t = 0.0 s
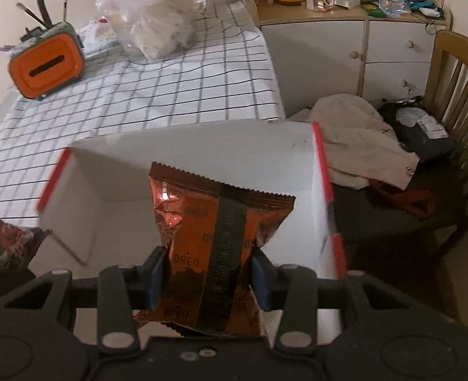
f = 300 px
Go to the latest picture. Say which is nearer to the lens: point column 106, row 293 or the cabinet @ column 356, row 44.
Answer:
point column 106, row 293
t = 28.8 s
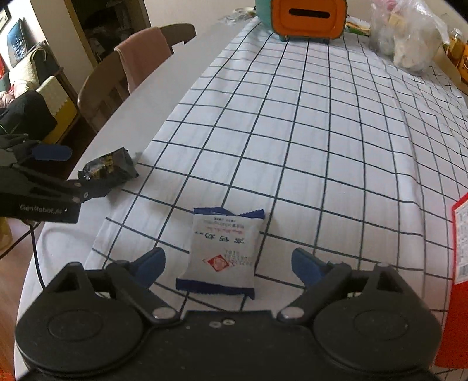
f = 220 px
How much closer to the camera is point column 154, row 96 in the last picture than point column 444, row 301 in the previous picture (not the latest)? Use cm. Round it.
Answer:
44cm
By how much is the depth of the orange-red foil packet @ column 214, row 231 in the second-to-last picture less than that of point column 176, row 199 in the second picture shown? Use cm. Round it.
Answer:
9cm
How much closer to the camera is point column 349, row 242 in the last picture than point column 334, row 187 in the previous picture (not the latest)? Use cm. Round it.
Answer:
54cm
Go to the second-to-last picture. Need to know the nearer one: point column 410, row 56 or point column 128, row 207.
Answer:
point column 128, row 207
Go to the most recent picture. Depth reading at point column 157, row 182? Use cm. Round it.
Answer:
~24cm
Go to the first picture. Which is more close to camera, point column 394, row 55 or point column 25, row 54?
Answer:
point column 25, row 54
